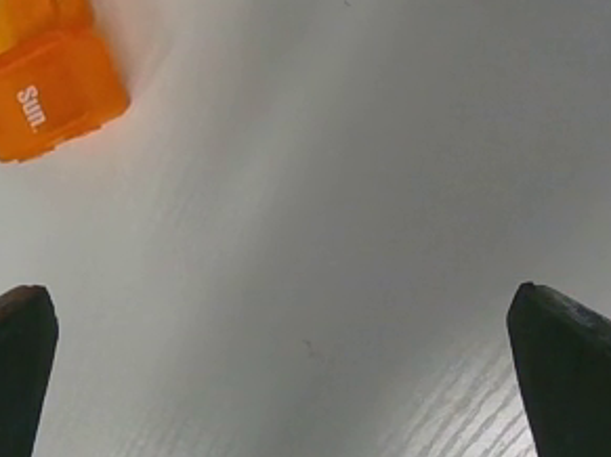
closest to cam between the spot at pixel (532, 380) and the orange box at (40, 101)?
Comparing how far the spot at pixel (532, 380) and the orange box at (40, 101) are from the camera, the nearer is the spot at pixel (532, 380).

depth from camera for the spot at pixel (194, 112)
Report lengths in inches.
The spot at pixel (194, 112) has a depth from the camera of 9.8 inches.

How far apart, point to point, are the orange box at (40, 101) and the spot at pixel (112, 302), in inches?
The 3D distance between the orange box at (40, 101) and the spot at pixel (112, 302) comes to 2.8 inches.

Is the bench at (341, 227) less than 7 inches away from where the picture was taken?
no

depth from camera for the spot at pixel (112, 302)
Report lengths in inches.
The distance between the lens and the spot at pixel (112, 302) is 10.6 inches.

